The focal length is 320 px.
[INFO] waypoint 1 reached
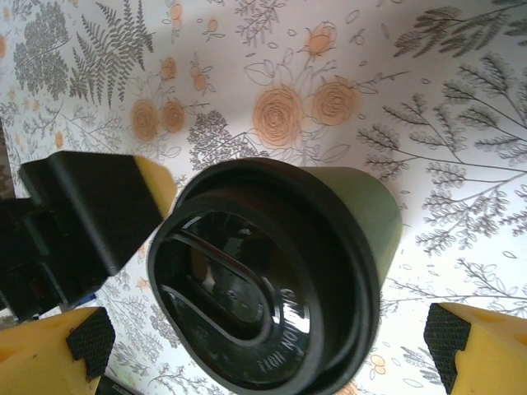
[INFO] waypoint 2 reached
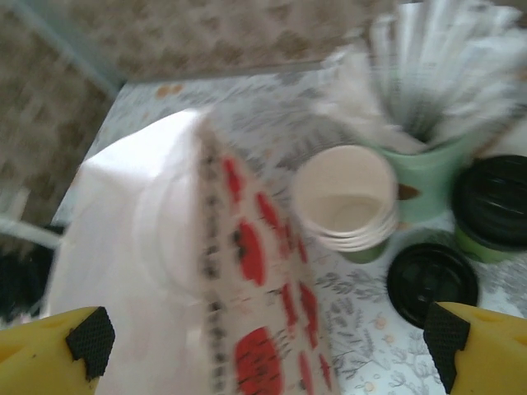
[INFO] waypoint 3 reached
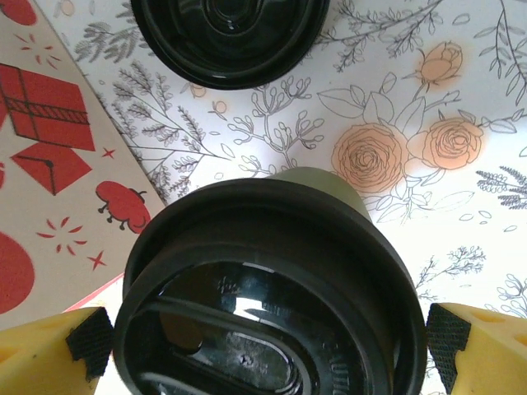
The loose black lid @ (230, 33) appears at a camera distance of 0.159 metres.
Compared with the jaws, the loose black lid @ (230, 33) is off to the left.
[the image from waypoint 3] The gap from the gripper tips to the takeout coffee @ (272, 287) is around 0.016 metres.
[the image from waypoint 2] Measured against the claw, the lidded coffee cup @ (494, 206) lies right.
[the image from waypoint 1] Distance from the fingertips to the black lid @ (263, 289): 0.009 metres.
